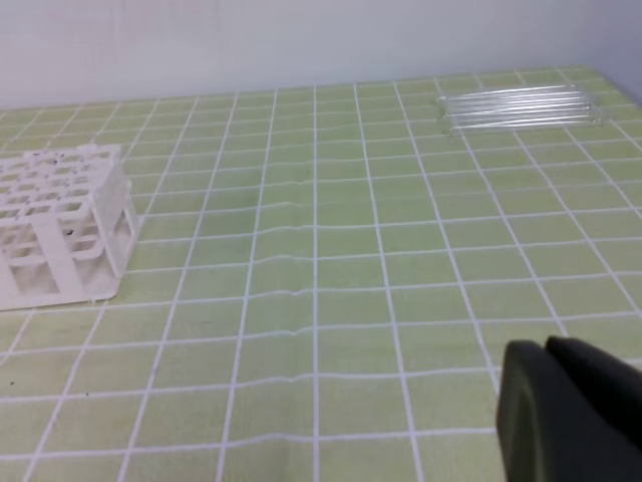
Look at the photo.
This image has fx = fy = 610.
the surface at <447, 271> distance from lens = 41 cm.
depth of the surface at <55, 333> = 38 cm.
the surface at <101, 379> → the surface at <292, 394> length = 11 cm.
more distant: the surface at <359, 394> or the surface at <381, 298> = The surface at <381, 298>.
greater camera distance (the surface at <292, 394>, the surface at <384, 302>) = The surface at <384, 302>.
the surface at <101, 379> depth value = 35 cm.
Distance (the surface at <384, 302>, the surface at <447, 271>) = 5 cm.
